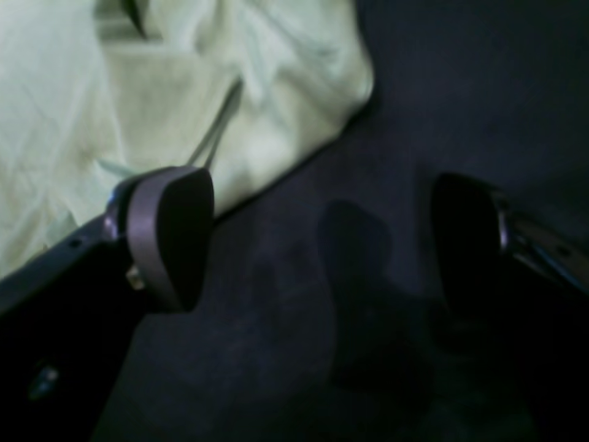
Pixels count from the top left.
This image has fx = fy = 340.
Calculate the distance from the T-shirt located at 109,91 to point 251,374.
roughly 18.1 centimeters

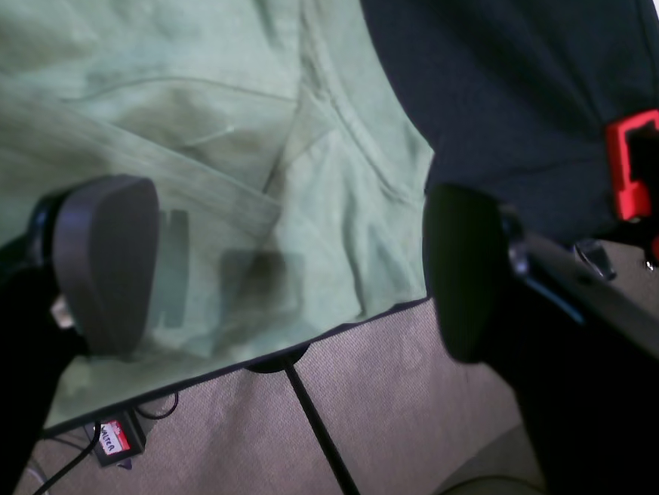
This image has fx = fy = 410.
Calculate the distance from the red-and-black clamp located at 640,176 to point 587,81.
roughly 6.0 centimeters

